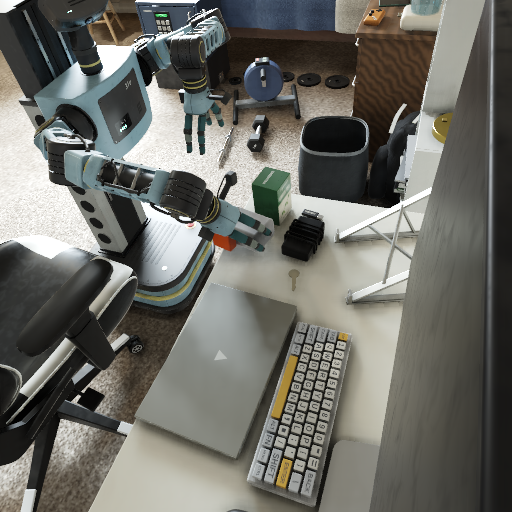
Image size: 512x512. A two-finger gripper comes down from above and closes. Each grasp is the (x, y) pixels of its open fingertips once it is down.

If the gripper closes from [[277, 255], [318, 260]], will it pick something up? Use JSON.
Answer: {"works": false, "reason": "off_balance"}

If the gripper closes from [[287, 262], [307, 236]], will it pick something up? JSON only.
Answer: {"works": false, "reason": "finger_hits_object"}

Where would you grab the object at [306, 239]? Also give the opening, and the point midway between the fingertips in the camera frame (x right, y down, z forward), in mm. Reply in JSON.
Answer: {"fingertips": [[283, 238], [321, 244]], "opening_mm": 90, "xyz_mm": [106, -33, 962]}

